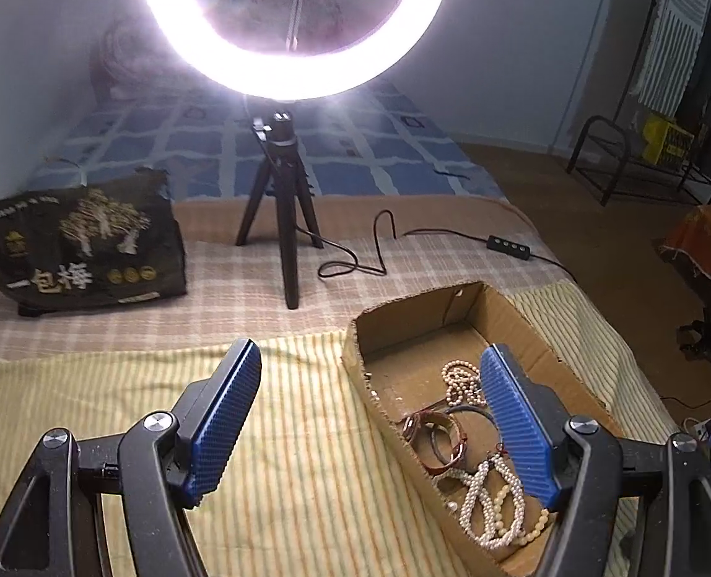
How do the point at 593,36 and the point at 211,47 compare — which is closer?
the point at 211,47

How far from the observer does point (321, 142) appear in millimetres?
790

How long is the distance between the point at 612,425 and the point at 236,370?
1.094ft

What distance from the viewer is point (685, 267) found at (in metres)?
1.229

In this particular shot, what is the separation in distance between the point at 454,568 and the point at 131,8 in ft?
4.128

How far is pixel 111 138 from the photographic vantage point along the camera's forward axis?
0.694 m

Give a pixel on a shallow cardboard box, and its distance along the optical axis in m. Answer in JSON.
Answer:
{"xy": [415, 309], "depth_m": 0.375}

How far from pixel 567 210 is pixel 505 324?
1.393 metres

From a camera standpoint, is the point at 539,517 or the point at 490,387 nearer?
the point at 490,387

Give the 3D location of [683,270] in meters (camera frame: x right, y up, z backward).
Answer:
(1.461, 0.033, -1.241)

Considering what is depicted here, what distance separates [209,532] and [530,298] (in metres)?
0.454

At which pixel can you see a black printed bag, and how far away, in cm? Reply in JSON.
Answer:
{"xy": [81, 241], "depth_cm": 31.0}

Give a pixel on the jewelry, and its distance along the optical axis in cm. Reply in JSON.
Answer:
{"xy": [490, 501], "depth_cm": 26.9}

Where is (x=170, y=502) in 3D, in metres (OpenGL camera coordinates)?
(-0.034, -0.041, -0.057)

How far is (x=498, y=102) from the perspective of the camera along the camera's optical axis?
1695 mm

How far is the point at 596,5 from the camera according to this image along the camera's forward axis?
4.260 ft

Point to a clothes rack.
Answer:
[694, 62]

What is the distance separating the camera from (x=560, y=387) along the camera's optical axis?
1.068 feet

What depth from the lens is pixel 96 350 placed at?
32.4cm

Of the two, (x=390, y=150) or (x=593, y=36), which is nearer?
(x=390, y=150)

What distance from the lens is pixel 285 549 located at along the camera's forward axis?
0.775ft
